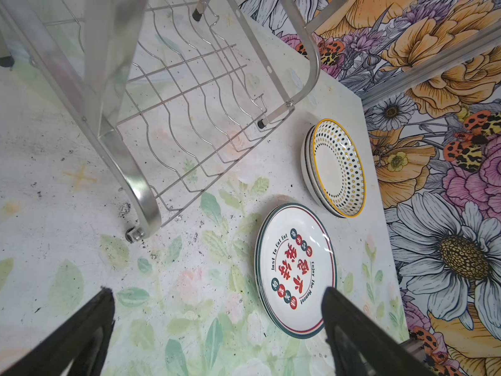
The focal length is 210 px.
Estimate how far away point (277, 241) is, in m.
0.36
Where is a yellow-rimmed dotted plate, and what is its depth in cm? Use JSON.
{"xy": [336, 161], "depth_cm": 50.7}
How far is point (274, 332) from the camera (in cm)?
33.1
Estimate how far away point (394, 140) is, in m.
0.72
